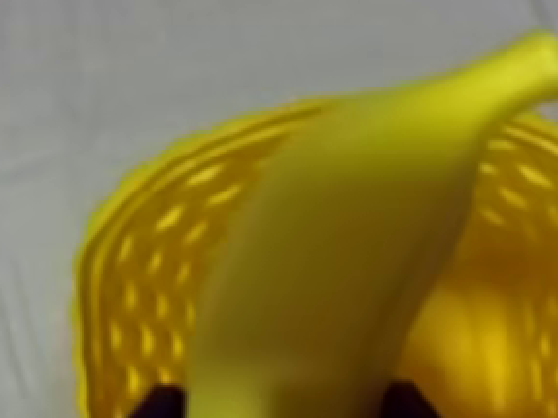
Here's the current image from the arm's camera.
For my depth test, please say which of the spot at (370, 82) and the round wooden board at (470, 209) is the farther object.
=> Not in the image
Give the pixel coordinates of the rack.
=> Not in the image
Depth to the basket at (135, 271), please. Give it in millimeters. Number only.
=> 272
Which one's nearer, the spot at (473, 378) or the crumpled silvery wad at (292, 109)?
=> Can't see any crumpled silvery wad
